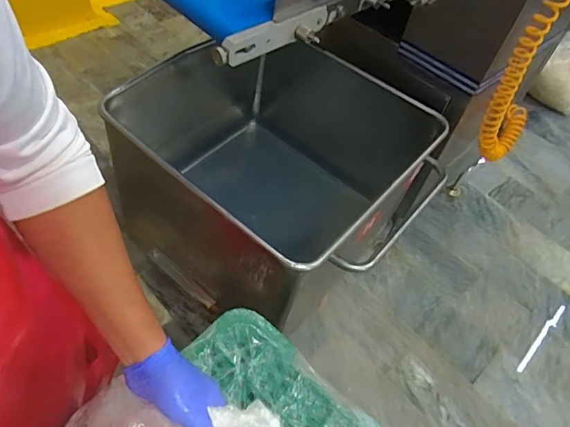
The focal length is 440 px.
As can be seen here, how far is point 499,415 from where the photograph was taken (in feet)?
4.507

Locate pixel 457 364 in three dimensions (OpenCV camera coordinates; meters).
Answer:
(0.554, 0.491, 1.465)

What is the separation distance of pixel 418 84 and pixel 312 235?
1.938 ft

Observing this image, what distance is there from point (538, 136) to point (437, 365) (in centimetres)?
138.5

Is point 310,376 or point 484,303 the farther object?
point 484,303

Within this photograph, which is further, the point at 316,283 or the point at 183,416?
the point at 316,283

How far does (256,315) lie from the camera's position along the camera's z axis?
68.8cm

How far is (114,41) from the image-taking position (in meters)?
2.379

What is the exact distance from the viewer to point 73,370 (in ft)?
2.942

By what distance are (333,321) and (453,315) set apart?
43.5 centimetres

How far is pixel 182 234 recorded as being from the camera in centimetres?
121.5

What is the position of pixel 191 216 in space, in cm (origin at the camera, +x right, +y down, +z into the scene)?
(-25.8, 0.9, 120.7)

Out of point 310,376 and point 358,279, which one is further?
point 358,279

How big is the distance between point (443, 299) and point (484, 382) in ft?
0.985

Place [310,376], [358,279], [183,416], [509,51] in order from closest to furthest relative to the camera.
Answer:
[183,416] < [310,376] < [509,51] < [358,279]

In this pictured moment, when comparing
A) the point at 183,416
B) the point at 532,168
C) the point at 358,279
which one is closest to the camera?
the point at 183,416

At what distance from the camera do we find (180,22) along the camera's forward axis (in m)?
2.543

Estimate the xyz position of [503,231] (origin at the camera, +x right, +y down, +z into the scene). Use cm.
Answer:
(87.5, 7.2, 183.7)

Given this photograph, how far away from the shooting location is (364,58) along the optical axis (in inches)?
52.27

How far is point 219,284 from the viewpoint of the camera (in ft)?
3.922

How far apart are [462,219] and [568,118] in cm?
96.5

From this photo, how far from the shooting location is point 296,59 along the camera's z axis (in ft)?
4.500

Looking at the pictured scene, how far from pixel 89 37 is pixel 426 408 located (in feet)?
7.633
